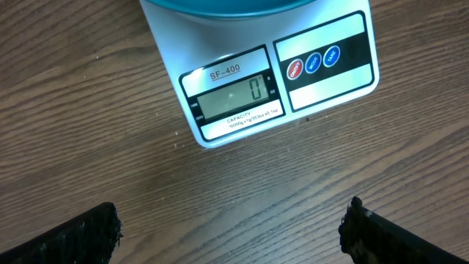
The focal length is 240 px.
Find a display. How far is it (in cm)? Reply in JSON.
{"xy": [243, 94], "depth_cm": 18.1}
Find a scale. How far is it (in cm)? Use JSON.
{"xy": [262, 70], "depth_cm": 17.7}
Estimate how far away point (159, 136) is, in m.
0.20
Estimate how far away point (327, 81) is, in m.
0.18
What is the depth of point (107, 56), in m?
0.19
